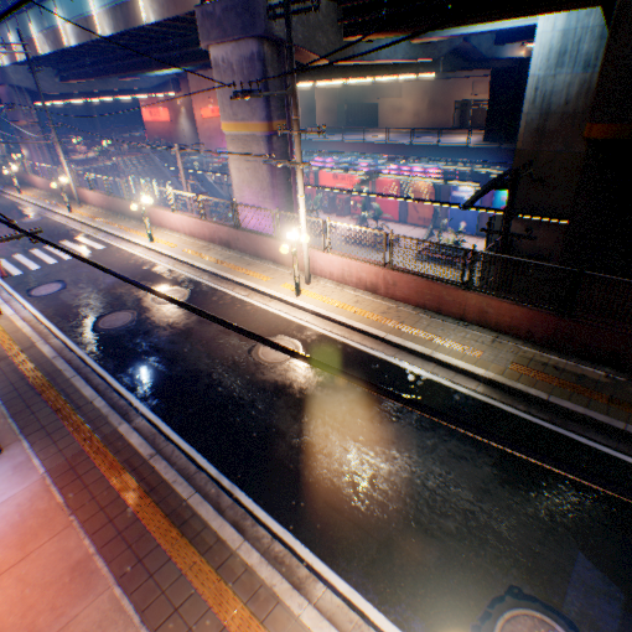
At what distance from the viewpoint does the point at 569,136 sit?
17133 mm

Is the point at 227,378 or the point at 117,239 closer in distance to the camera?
the point at 227,378

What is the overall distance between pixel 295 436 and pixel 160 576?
11.2 feet

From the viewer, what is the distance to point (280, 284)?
1450cm

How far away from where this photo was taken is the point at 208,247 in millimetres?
18387

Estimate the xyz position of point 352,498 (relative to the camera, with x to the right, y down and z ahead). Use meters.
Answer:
(0.65, 3.28, 7.21)

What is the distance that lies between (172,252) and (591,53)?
1909 centimetres

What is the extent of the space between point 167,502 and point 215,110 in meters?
49.2

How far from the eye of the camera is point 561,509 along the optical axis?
683cm

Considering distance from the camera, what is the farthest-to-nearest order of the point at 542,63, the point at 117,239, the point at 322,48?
the point at 117,239 > the point at 542,63 > the point at 322,48

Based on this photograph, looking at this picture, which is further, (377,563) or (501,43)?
(501,43)

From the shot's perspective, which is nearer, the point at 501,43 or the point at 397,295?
the point at 397,295

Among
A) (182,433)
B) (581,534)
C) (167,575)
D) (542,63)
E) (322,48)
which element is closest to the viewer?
(167,575)

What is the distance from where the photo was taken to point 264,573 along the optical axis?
19.7ft

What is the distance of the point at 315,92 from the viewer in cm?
6210

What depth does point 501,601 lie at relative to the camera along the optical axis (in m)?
5.73

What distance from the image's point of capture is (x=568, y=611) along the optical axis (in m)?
5.59

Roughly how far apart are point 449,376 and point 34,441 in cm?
956

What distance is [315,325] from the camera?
12331 mm

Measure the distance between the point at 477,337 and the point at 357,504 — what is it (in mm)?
5966

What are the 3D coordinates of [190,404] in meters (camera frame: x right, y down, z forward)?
(-3.03, 2.13, 9.56)

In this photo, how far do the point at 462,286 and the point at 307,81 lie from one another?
40.1ft

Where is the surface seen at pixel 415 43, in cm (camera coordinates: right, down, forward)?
(539, -1471, 2120)
